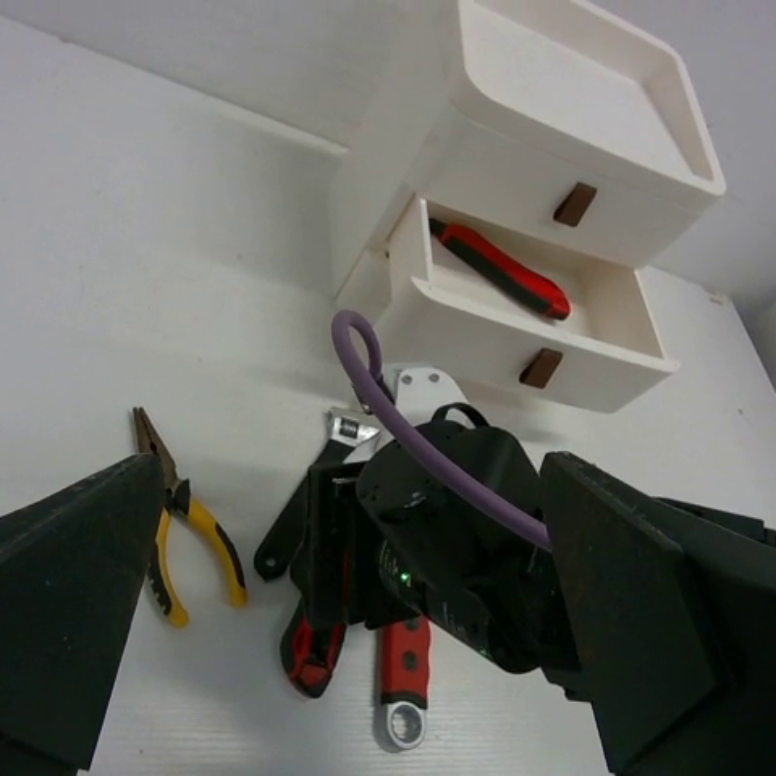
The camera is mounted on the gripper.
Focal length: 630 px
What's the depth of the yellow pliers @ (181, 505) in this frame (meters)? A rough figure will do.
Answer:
Somewhere near 0.43 m.
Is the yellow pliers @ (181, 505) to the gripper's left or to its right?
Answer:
The yellow pliers @ (181, 505)? left.
